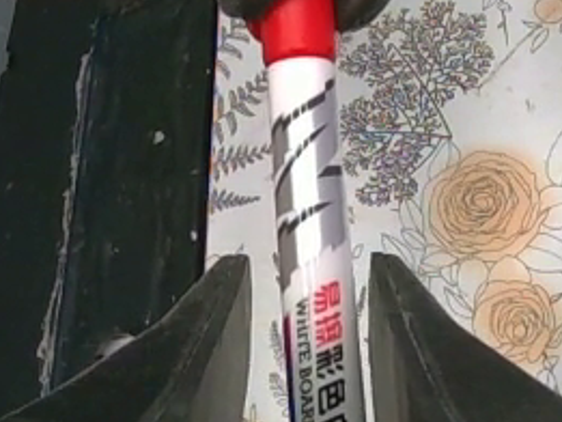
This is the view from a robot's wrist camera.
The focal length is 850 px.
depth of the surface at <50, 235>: approx. 367 mm
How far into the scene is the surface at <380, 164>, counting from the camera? approx. 306 mm
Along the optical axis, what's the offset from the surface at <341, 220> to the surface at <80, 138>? approx. 263 mm
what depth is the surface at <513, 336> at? approx. 263 mm
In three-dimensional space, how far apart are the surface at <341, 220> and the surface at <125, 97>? approx. 278 mm
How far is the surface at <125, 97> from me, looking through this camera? approx. 379 mm
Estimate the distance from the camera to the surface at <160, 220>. approx. 346 mm
